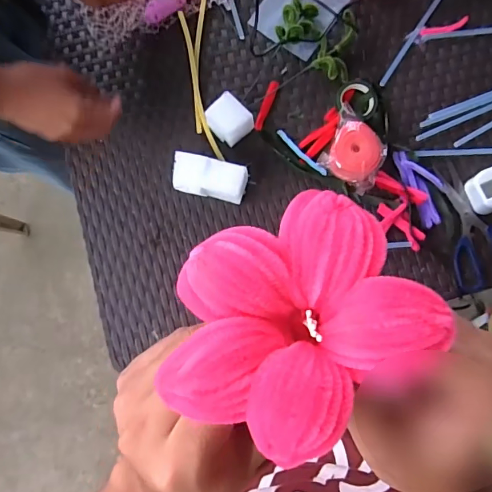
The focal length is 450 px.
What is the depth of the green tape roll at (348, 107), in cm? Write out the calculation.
Edges: (337, 100), (378, 100)
True size ≈ 5.9 cm
Size in pixels = 378 - 337 = 41 px
Depth = focal length * true size / size in pixels = 450 * 5.9 / 41 = 64.8 cm
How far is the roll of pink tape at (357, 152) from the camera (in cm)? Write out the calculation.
Edges: (346, 109), (362, 194)
True size ≈ 12.1 cm
Size in pixels = sqrt((362 - 346)^2 + (194 - 109)^2) = 86 px
Depth = focal length * true size / size in pixels = 450 * 12.1 / 86 = 63.3 cm
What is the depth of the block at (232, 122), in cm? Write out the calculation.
Edges: (212, 102), (246, 136)
True size ≈ 6.7 cm
Size in pixels = sqrt((246 - 212)^2 + (136 - 102)^2) = 48 px
Depth = focal length * true size / size in pixels = 450 * 6.7 / 48 = 62.8 cm
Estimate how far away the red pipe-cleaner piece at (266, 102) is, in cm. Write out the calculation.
Edges: (276, 81), (256, 130)
True size ≈ 7.8 cm
Size in pixels = sqrt((276 - 256)^2 + (130 - 81)^2) = 53 px
Depth = focal length * true size / size in pixels = 450 * 7.8 / 53 = 66.2 cm
